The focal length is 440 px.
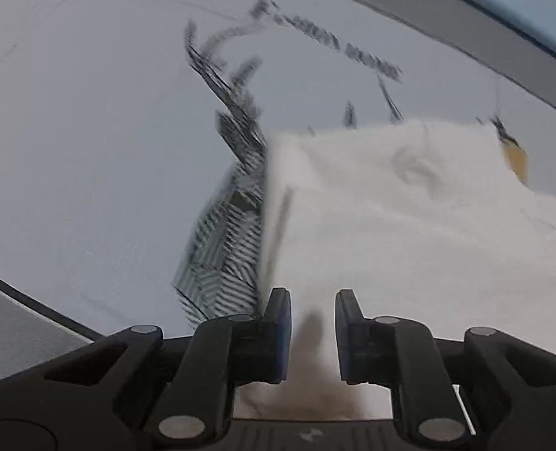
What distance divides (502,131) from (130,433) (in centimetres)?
33.9

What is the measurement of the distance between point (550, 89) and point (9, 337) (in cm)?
47.3

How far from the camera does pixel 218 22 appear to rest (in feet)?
0.955

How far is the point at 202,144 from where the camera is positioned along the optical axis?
249 mm

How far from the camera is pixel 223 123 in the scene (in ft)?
0.845

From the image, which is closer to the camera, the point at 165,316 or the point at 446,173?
the point at 165,316

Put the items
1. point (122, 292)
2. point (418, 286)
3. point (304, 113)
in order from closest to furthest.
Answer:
point (122, 292), point (418, 286), point (304, 113)

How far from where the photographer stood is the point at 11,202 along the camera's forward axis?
0.209 meters

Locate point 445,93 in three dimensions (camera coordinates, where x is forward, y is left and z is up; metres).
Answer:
(0.313, -0.128, 0.101)

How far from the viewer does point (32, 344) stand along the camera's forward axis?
0.185 metres

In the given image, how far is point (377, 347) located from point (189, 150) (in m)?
0.176

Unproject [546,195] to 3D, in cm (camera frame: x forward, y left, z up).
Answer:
(29.5, -20.6, 2.0)

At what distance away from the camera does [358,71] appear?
0.301 metres

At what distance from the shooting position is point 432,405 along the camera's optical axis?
0.067 meters

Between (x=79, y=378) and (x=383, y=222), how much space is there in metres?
0.187

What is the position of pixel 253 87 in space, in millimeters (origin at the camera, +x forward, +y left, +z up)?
(273, 16, 88)

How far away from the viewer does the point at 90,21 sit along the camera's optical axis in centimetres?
26.8

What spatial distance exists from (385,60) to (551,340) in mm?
237

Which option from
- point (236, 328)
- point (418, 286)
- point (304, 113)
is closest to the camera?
point (236, 328)

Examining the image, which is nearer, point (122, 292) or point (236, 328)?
point (236, 328)

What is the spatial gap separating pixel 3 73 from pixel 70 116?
0.219 feet

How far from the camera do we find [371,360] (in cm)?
10.3

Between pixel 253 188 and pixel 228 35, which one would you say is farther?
pixel 228 35
